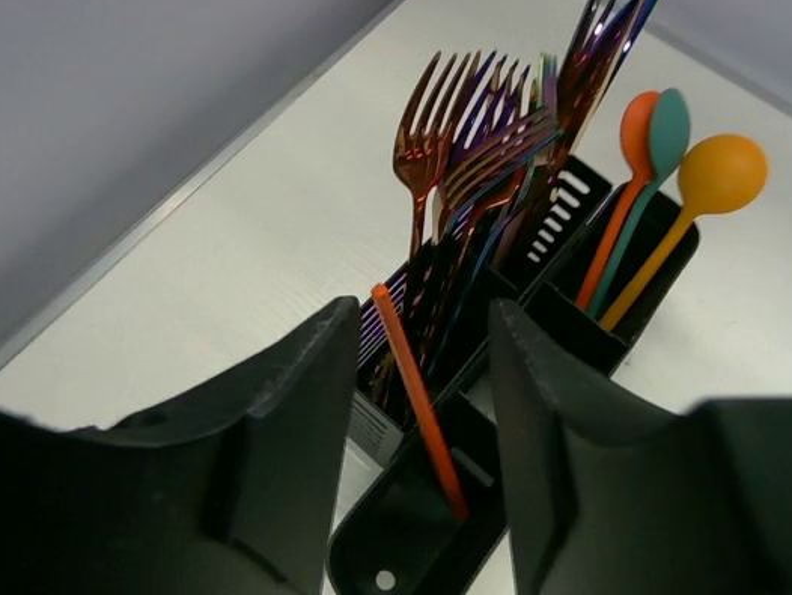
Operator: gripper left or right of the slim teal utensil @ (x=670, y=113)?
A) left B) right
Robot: A
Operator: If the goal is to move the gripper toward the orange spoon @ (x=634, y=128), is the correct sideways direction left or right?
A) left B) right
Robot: B
